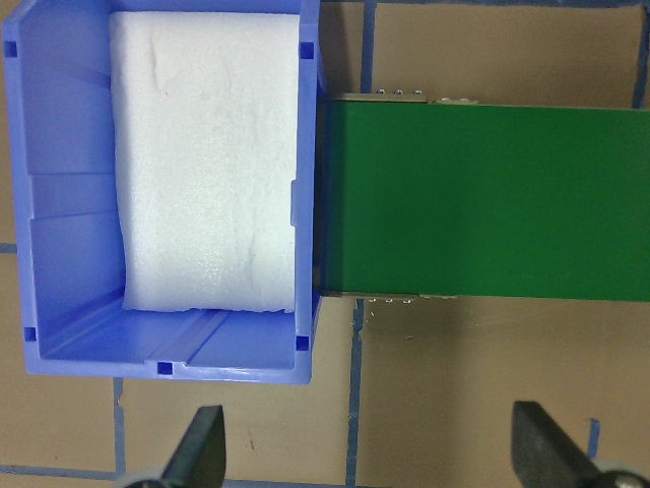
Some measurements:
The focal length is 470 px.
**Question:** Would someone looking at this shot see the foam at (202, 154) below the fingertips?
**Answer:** No.

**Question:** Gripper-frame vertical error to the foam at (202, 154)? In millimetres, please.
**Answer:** Move 110 mm up.

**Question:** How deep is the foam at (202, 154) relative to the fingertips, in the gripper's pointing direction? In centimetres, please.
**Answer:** Roughly 25.5 cm.

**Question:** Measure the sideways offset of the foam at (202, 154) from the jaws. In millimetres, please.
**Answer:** Should be 120 mm to the left.

